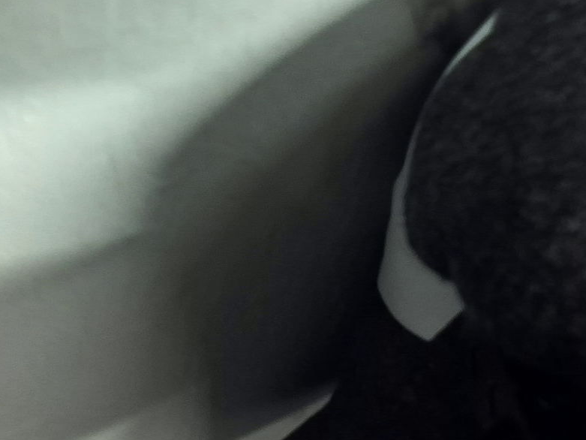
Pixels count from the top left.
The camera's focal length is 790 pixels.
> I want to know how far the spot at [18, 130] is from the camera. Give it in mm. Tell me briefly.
About 131mm.
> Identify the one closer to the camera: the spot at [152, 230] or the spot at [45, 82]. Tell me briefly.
The spot at [45, 82], it seems.
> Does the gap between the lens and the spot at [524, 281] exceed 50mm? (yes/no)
Yes.
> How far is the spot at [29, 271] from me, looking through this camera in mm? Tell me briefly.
Approximately 155mm.
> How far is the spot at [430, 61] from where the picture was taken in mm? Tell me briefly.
It's roughly 189mm from the lens.
